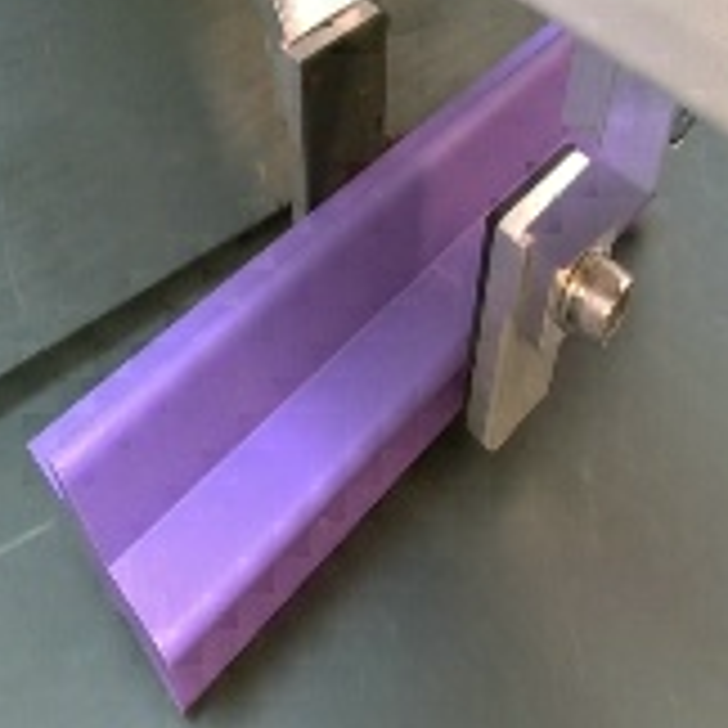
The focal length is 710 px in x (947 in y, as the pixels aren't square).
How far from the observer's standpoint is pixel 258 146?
18.2 centimetres

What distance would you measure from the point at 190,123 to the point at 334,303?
64 millimetres

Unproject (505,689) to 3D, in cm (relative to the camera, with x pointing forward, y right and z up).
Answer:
(12.3, 2.5, -4.4)

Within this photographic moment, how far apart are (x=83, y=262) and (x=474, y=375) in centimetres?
9.3

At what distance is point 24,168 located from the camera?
0.159 meters

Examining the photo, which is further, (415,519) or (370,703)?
(415,519)

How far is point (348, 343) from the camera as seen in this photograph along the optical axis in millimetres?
140

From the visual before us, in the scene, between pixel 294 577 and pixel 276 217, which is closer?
pixel 294 577

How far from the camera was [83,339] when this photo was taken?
170 millimetres

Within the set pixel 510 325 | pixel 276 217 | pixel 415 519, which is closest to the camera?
pixel 510 325

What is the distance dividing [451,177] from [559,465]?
0.052 metres

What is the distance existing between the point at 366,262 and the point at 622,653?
7.3 cm

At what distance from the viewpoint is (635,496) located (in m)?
0.144

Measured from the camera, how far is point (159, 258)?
6.76 inches

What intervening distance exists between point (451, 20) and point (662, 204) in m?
0.070

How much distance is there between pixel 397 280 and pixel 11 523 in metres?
0.089

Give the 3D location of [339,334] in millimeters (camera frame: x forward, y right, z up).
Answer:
(138, -5, 4)

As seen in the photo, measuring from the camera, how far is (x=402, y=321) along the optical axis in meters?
0.142

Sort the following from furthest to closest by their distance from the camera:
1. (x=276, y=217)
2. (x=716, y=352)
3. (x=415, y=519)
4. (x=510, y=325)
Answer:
(x=276, y=217) > (x=716, y=352) > (x=415, y=519) > (x=510, y=325)

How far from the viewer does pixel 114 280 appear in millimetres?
167

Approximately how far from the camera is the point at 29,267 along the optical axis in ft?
0.523

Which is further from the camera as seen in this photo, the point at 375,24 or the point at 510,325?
the point at 375,24

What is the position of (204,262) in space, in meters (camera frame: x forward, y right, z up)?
(0.179, -0.040, 0.019)
